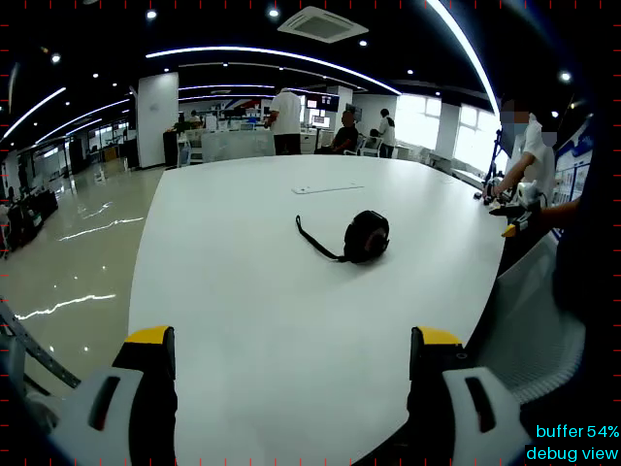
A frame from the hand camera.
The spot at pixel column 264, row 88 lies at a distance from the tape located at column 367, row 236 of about 708.3 cm.
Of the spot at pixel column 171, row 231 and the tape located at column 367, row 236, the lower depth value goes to the tape located at column 367, row 236.
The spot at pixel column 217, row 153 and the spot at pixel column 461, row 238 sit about 121.1 cm from each other.
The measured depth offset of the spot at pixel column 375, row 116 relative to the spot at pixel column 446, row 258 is 535.9 cm.
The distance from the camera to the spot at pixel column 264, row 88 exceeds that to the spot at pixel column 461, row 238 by 482.2 cm.
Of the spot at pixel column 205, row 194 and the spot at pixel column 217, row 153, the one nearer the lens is the spot at pixel column 205, row 194.
